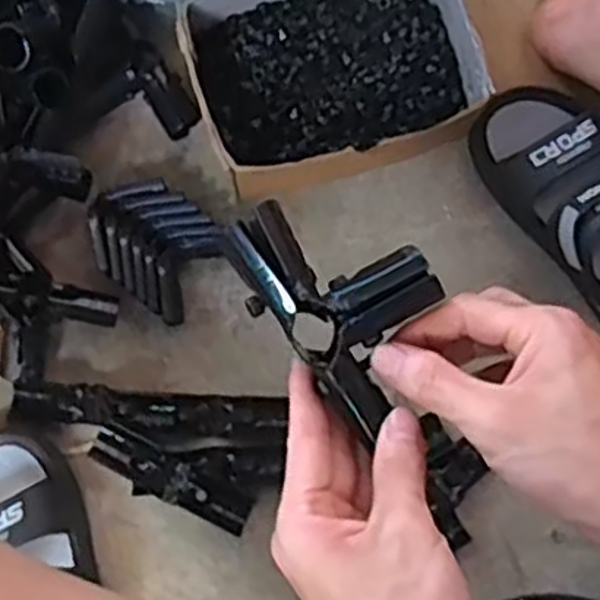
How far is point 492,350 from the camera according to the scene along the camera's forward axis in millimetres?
405

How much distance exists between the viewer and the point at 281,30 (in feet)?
2.253

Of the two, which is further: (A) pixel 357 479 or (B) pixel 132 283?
(B) pixel 132 283

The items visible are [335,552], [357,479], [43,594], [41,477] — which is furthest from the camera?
[41,477]

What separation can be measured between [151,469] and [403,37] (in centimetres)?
39.2

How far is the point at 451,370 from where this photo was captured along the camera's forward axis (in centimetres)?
39.1

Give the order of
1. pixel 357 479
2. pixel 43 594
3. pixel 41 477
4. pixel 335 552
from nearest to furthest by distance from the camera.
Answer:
pixel 335 552 → pixel 357 479 → pixel 43 594 → pixel 41 477

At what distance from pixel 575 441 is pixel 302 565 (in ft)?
0.402

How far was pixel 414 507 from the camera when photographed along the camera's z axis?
371 millimetres

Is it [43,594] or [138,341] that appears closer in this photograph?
[43,594]

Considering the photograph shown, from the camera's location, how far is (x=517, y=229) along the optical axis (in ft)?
2.360

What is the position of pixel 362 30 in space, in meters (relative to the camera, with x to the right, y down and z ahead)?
(0.050, -0.217, 0.694)

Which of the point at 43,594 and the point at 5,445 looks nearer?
the point at 43,594

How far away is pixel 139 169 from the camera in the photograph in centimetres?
71.8

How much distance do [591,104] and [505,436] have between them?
43.6 centimetres

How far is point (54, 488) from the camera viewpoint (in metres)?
0.669

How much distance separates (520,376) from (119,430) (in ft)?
1.268

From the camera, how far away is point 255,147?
2.148ft

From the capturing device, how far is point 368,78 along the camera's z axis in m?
0.699

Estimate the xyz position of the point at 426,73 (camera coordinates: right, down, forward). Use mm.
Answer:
(101, -180, 692)

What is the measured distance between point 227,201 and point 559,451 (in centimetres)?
42.2

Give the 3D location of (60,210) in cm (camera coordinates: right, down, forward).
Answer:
(-19.7, -7.5, 71.6)

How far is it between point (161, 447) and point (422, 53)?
371 millimetres
